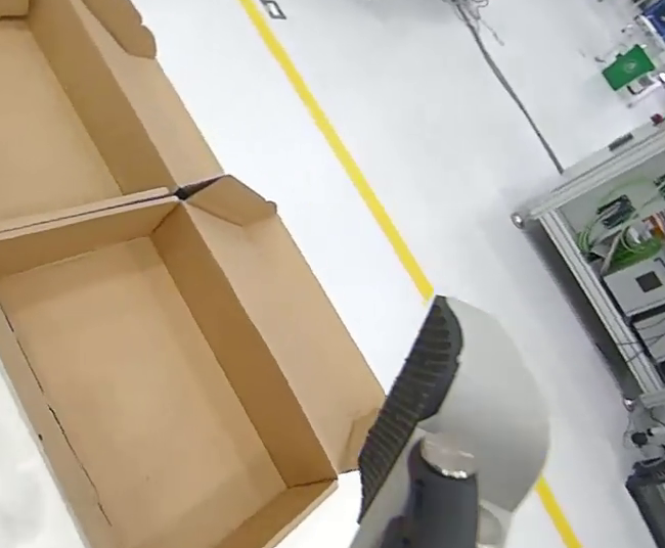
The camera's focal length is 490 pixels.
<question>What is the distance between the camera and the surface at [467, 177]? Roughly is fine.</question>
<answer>I'd say 2.9m.</answer>
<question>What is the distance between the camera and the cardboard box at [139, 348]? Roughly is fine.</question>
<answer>I'd say 0.4m.</answer>
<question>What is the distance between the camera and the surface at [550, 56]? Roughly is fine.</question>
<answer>I'd say 5.0m.</answer>
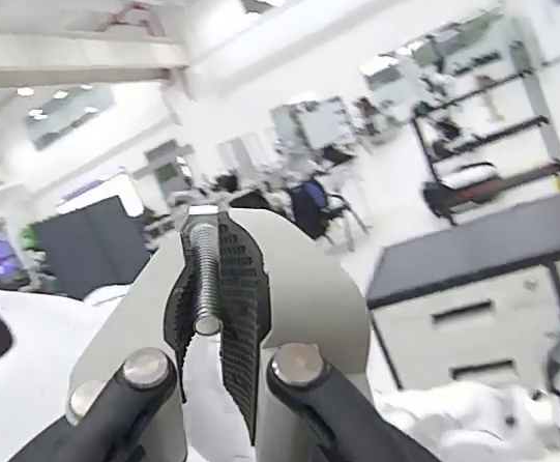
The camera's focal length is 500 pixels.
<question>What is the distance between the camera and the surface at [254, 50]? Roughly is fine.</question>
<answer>I'd say 7.3m.</answer>
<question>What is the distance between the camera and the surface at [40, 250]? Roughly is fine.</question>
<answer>I'd say 3.9m.</answer>
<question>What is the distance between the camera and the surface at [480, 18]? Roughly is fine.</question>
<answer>I'd say 6.0m.</answer>
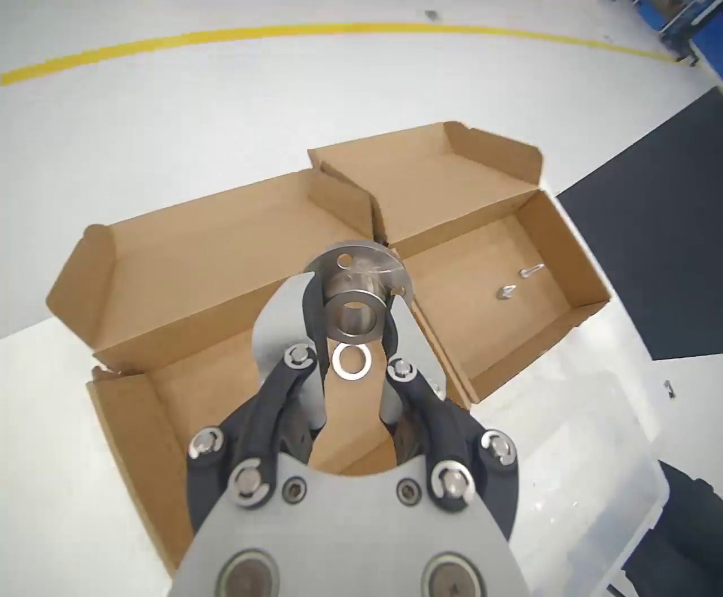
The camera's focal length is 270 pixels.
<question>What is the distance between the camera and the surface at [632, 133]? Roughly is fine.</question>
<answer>I'd say 2.3m.</answer>
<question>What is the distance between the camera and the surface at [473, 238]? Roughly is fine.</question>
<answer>I'd say 0.5m.</answer>
